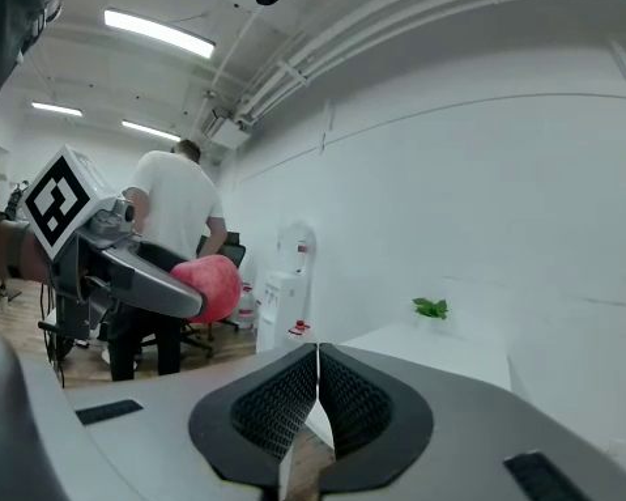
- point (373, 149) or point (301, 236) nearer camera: point (373, 149)
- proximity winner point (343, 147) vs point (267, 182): point (343, 147)
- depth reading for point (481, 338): 0.73 m
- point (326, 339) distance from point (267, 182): 2.06 m
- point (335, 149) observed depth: 1.64 m
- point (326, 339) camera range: 1.51 m
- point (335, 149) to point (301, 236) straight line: 0.84 m
